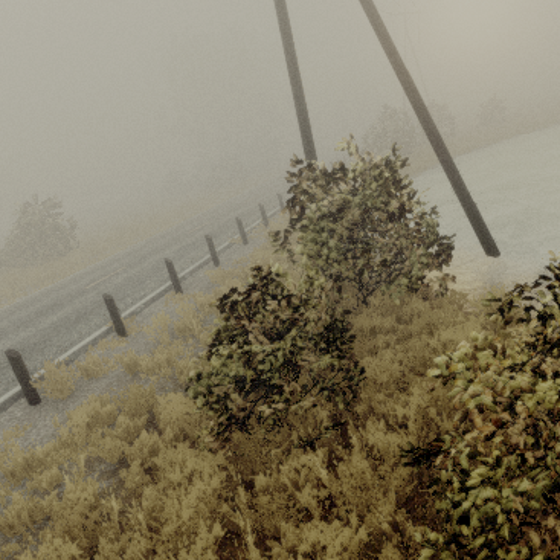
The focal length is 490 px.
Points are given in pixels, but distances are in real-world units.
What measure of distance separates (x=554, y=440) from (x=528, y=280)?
672cm

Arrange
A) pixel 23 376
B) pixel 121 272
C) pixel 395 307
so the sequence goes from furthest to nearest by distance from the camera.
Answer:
pixel 121 272 → pixel 23 376 → pixel 395 307

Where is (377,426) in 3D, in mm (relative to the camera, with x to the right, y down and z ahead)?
(1086, 1585, 5292)

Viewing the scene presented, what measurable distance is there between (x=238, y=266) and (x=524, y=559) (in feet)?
40.4

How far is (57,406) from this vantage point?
8.85m

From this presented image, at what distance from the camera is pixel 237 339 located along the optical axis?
18.3 feet

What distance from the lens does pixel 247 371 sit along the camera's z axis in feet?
18.6

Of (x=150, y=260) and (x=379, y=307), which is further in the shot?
(x=150, y=260)

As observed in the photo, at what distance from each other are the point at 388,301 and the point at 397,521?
4.43 metres

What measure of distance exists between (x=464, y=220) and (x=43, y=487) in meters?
12.3

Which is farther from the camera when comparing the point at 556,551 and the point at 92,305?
the point at 92,305

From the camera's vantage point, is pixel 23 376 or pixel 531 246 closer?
pixel 23 376

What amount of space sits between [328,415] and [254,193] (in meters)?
30.3

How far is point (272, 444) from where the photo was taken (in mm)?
5448

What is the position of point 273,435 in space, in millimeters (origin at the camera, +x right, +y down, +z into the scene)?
(-39, 1851, 5972)

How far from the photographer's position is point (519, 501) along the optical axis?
263cm

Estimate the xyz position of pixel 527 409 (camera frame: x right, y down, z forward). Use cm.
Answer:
(171, 89, 323)

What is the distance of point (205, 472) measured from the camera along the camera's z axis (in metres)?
5.05

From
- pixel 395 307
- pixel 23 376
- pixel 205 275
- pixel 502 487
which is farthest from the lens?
pixel 205 275

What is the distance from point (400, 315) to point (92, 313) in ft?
28.9

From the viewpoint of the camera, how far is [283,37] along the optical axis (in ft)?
33.8

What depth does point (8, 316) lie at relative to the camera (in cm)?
1609

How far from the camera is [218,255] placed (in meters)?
17.5
